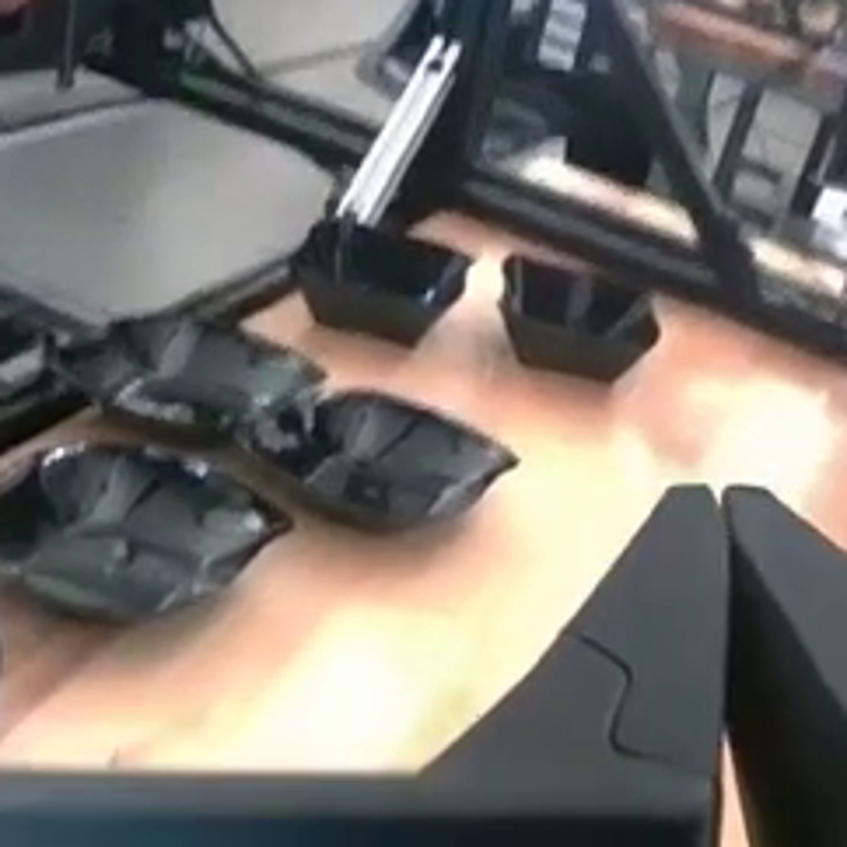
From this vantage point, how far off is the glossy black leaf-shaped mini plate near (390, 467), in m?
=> 0.423 m
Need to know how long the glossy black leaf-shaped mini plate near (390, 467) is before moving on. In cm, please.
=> 8.5 cm
